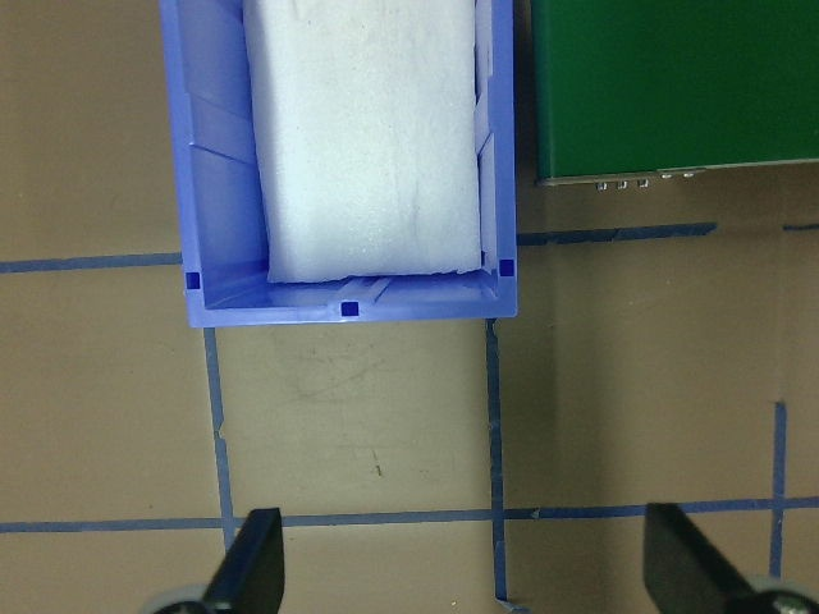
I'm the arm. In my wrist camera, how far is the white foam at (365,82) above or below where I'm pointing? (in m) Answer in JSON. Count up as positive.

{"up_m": 0.19}

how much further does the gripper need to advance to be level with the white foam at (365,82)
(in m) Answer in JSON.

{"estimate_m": 0.30}

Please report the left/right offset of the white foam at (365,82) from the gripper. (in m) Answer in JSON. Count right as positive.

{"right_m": -0.05}

